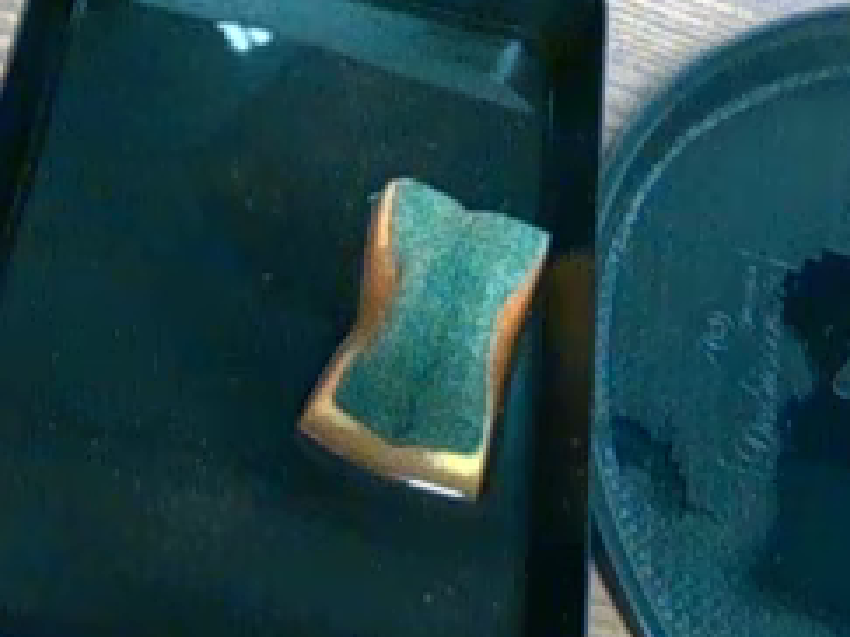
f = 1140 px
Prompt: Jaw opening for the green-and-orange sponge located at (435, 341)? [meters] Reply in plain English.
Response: The green-and-orange sponge located at (435, 341) measures 0.05 meters across.

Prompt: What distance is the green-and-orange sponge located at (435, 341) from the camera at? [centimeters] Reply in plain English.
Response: Seen from the camera, the green-and-orange sponge located at (435, 341) lies at a depth of 33 centimeters.

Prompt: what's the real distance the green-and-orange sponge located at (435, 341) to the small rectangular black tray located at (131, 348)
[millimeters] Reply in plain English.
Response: The real-world distance between the green-and-orange sponge located at (435, 341) and the small rectangular black tray located at (131, 348) is approximately 93 millimeters.

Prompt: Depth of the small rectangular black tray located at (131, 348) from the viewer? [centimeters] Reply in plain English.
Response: The distance from the camera to the small rectangular black tray located at (131, 348) is 35 centimeters.

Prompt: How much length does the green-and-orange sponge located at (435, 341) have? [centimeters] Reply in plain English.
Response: The longest visible dimension of the green-and-orange sponge located at (435, 341) is 9 centimeters.

